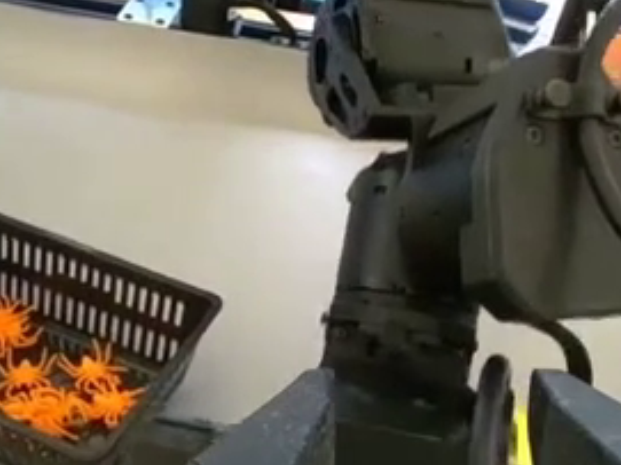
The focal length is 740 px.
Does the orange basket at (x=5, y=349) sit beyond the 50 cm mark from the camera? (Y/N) N
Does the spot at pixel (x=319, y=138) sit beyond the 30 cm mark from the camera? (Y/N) Y
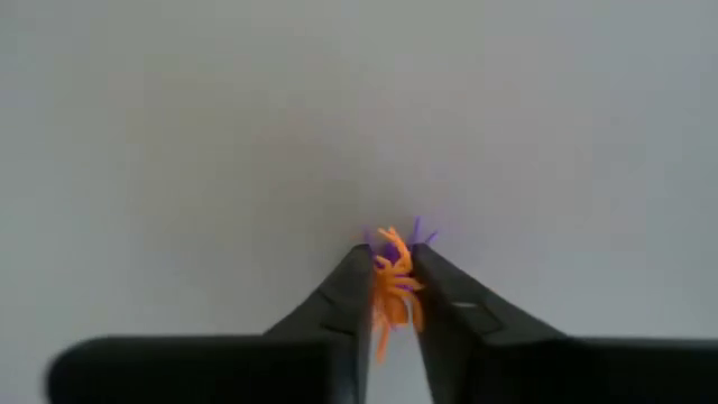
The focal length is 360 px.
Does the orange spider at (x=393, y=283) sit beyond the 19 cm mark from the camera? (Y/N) N
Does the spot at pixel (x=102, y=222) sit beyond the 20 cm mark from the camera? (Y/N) N
